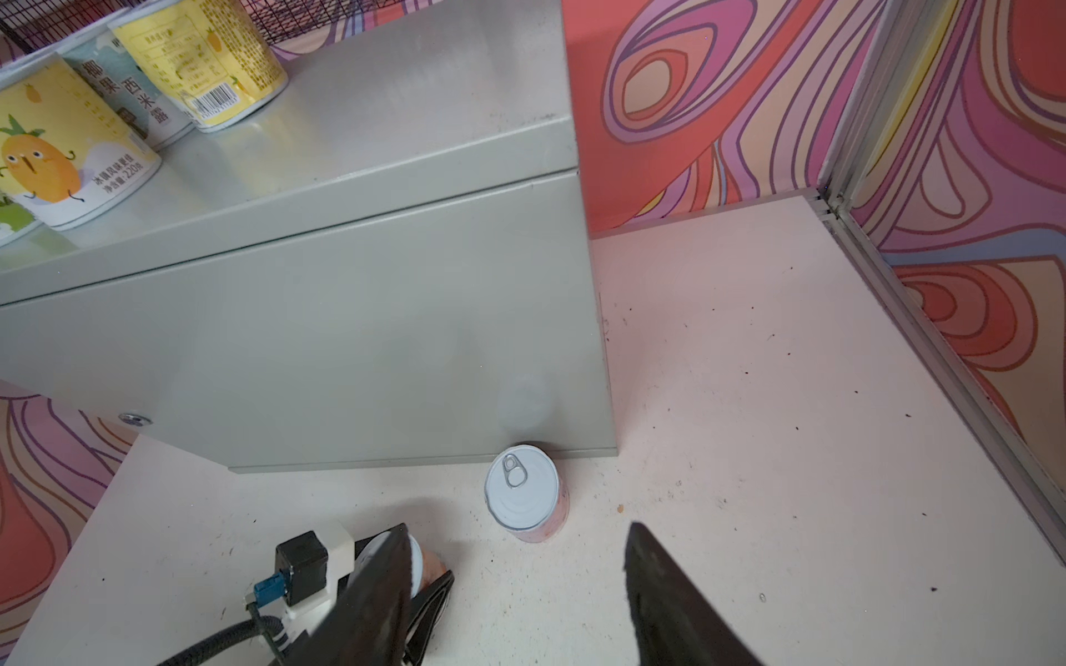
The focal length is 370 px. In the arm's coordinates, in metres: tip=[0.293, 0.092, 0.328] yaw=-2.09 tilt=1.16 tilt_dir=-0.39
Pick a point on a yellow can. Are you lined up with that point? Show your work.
Yellow can: at (197, 47)
Where the gripper would land, going straight down: (605, 620)
Offset right in the image ~ -0.178 m
Offset up in the image ~ 0.257 m
Image right, in the arm's axes = (cos(yaw), sin(yaw)) = (cos(-2.09), sin(-2.09)) = (-0.496, -0.868)
Image up, in the arm's axes = (-sin(yaw), cos(yaw)) = (0.868, -0.496)
Move = offset right * image right + offset up * image up = -0.178 * (-0.496, -0.868) + 0.257 * (0.868, -0.496) = (0.311, 0.027) m
Goal = tip + move = (0.293, 0.092) + (0.311, 0.027) = (0.604, 0.119) m
Length of the move = sqrt(0.311**2 + 0.027**2) = 0.312 m
Lined up (within 0.02 m)? 0.312 >= 0.02, so no
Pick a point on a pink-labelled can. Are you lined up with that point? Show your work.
Pink-labelled can: at (527, 498)
Where the gripper would land, going straight down: (605, 620)
Offset right in the image ~ -0.055 m
Offset up in the image ~ 0.086 m
Image right, in the arm's axes = (cos(yaw), sin(yaw)) = (cos(-2.09), sin(-2.09)) = (-0.496, -0.868)
Image up, in the arm's axes = (-sin(yaw), cos(yaw)) = (0.868, -0.496)
Move = offset right * image right + offset up * image up = -0.055 * (-0.496, -0.868) + 0.086 * (0.868, -0.496) = (0.102, 0.005) m
Goal = tip + move = (0.293, 0.092) + (0.102, 0.005) = (0.395, 0.097) m
Length of the move = sqrt(0.102**2 + 0.005**2) = 0.102 m
Lined up (within 0.02 m)? 0.102 >= 0.02, so no
